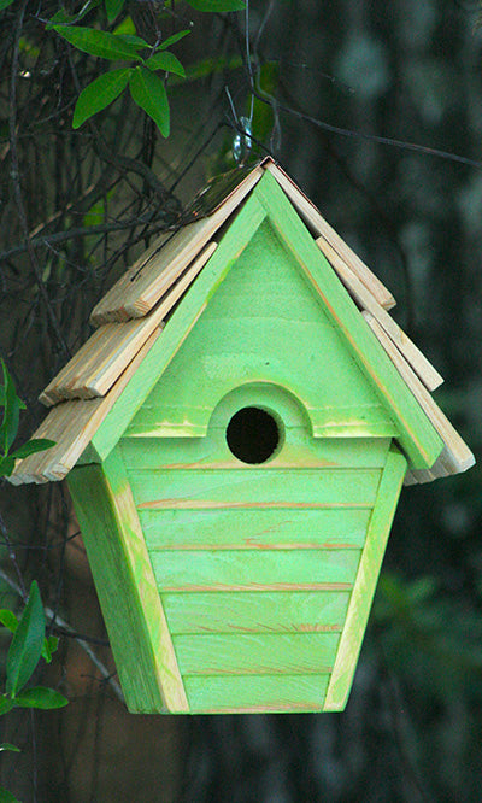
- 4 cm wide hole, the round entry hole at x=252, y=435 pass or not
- Yep.
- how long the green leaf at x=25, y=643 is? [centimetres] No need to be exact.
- Approximately 5 cm.
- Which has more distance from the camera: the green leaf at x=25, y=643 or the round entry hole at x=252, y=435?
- The round entry hole.
